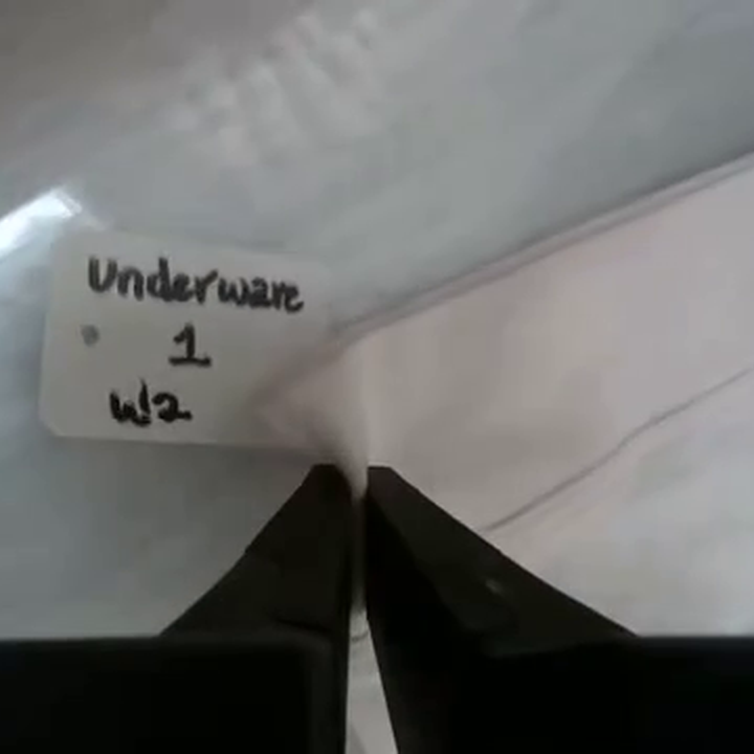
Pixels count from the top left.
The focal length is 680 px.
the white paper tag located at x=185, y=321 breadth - 49 mm
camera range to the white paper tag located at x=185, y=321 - 129 mm
